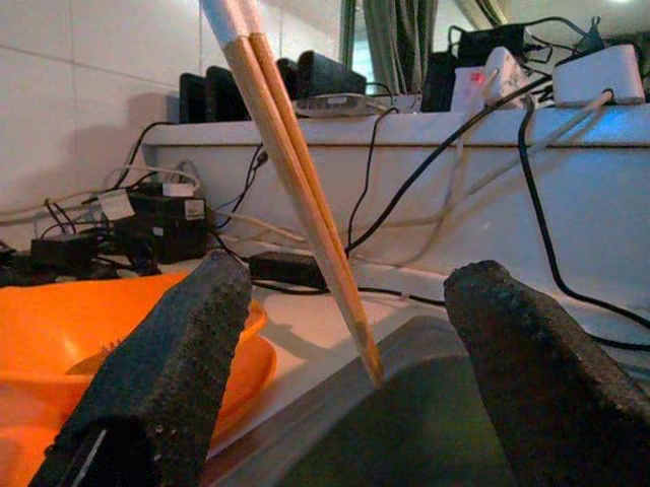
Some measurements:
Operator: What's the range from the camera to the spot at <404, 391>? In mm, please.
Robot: 352
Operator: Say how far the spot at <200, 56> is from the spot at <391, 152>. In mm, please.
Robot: 617
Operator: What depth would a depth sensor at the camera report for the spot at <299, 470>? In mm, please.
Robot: 244
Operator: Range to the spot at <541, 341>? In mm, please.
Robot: 69
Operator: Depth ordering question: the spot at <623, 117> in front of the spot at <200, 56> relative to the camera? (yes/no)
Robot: yes
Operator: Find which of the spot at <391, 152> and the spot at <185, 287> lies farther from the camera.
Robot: spot at <391, 152>
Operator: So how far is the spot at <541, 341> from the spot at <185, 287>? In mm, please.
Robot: 67
